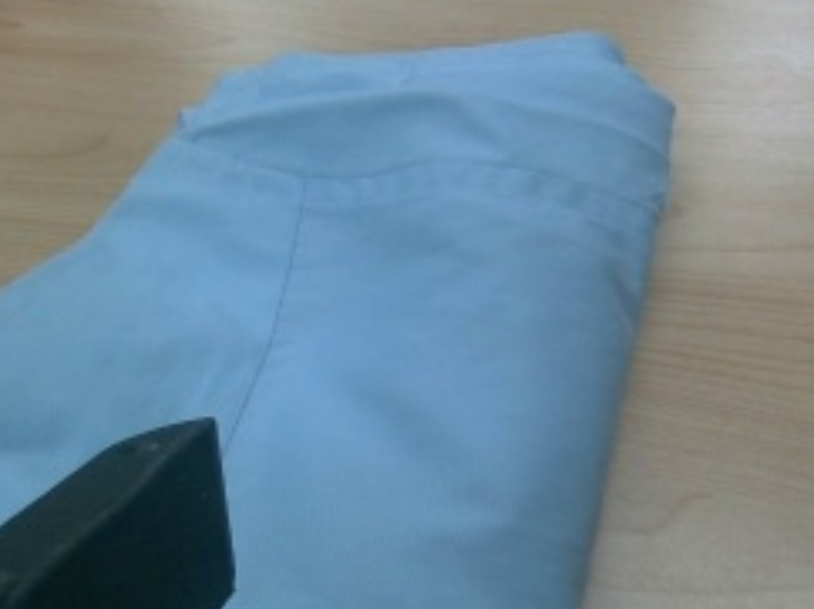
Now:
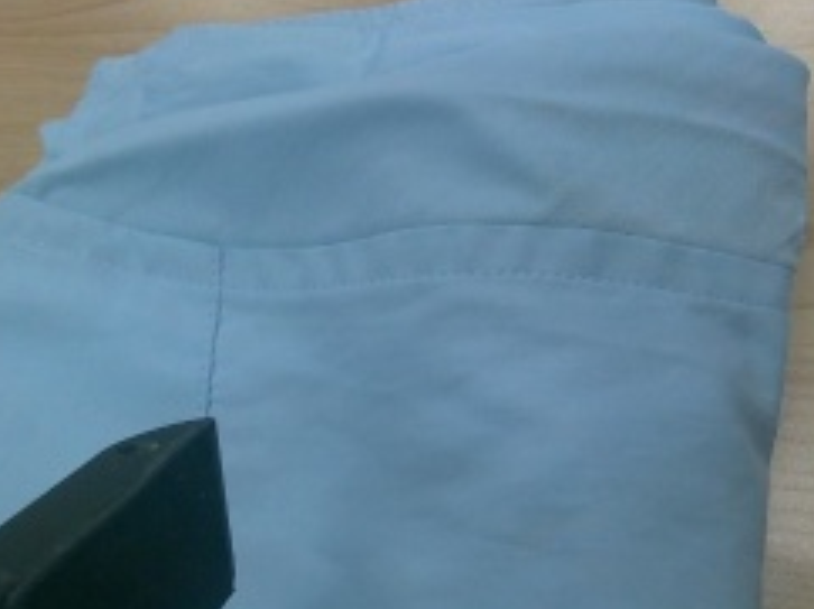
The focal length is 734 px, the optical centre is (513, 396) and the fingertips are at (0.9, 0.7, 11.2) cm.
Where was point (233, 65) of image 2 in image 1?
[319, 75]
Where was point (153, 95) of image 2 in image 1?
[266, 90]
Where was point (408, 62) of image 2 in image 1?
[429, 79]
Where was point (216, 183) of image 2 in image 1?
[306, 138]
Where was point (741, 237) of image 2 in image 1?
[622, 189]
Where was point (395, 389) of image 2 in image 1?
[408, 254]
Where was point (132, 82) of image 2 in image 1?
[252, 82]
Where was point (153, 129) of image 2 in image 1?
[267, 105]
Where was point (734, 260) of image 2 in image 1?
[616, 201]
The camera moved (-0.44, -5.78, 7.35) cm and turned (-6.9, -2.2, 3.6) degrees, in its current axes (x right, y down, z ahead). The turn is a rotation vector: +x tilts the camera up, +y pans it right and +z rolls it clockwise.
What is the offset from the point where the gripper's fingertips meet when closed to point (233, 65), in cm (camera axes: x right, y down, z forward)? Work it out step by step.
Match in image 1: (319, 75)
Lens distortion: small
With the camera's turn undone = (319, 75) rotated by (6.9, 2.2, -3.6) degrees = (314, -20)
Shift in y = -20 - 65 = -85 px
Pixels from centre = -20 - 396 = -416 px
Depth = (focal length × move down - pixels from centre × move ahead) / shift = (734 × (-5.78) - (-416) × 7.35) / (-85) = (-4242.52 - (-3057.6)) / (-85) = -1184.92 / (-85) = 13.9 cm
Right of the camera = (x - centre x) × depth / focal length = (233 - 513) × 13.9 / 734 = -5.3 cm
Down from the camera = (y - centre y) × depth / focal length = (65 - 396) × 13.9 / 734 = -6.3 cm
From the fingertips = (right, down, depth) - fingertips = (-5.3, -6.3, 13.9) - (0.9, 0.7, 11.2) = (-6.2, -7.0, 2.7) cm
Would the fingertips close on that exact spot? no
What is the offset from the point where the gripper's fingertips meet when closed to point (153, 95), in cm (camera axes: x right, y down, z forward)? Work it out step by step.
Match in image 1: (266, 90)
Lens distortion: small
With the camera's turn undone = (266, 90) rotated by (6.9, 2.2, -3.6) degrees = (261, 2)
Shift in x = 261 - 153 = 108 px
Pixels from centre = 261 - 513 = -252 px
Depth = (focal length × move right - pixels from centre × move ahead) / shift = (734 × (-0.44) - (-252) × 7.35) / 108 = (-322.96 - (-1852.2)) / 108 = 1529.24 / 108 = 14.2 cm
Right of the camera = (x - centre x) × depth / focal length = (153 - 513) × 14.2 / 734 = -7.0 cm
Down from the camera = (y - centre y) × depth / focal length = (95 - 396) × 14.2 / 734 = -5.8 cm
From the fingertips = (right, down, depth) - fingertips = (-7.0, -5.8, 14.2) - (0.9, 0.7, 11.2) = (-7.9, -6.5, 3.0) cm
Would the fingertips close on that exact spot? no
